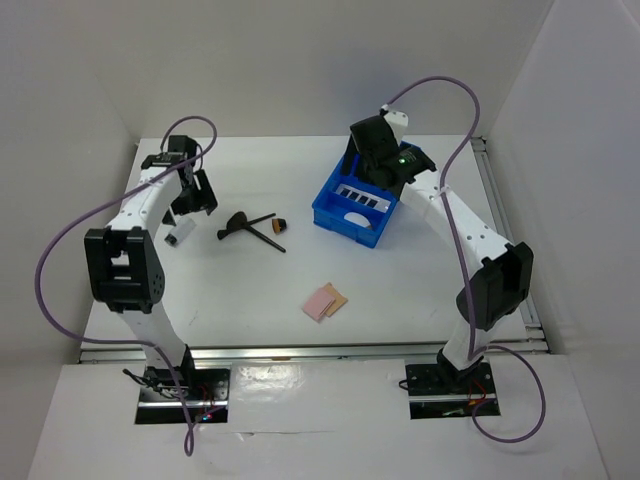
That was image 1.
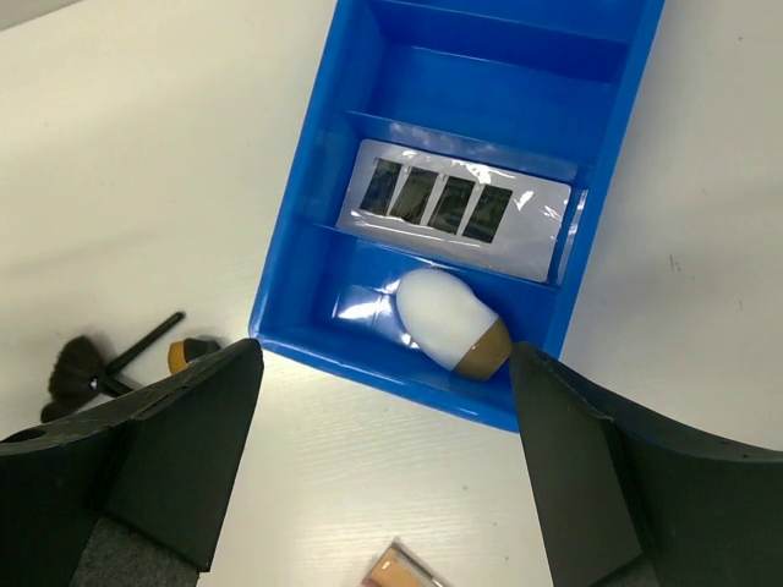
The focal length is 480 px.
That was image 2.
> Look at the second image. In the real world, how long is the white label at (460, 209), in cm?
Somewhere around 16.9 cm.
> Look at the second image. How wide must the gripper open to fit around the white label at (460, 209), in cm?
roughly 7.5 cm
